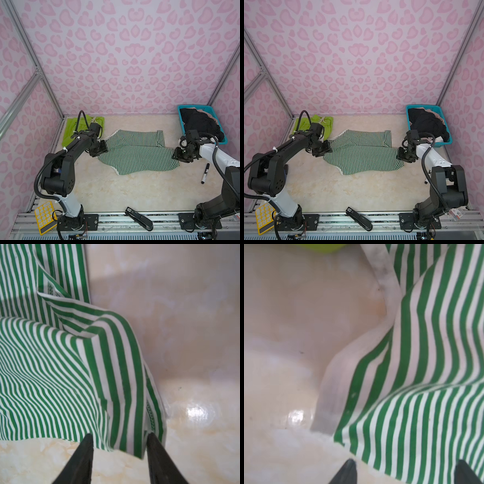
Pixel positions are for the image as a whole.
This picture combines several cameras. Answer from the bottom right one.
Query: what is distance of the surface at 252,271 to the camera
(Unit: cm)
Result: 12.7 cm
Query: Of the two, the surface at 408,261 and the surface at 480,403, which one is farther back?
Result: the surface at 480,403
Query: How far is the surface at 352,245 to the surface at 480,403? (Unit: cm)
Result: 15.6 cm
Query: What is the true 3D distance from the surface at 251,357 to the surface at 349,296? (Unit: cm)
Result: 7.4 cm
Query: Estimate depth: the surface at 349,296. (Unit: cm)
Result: 13.1 cm
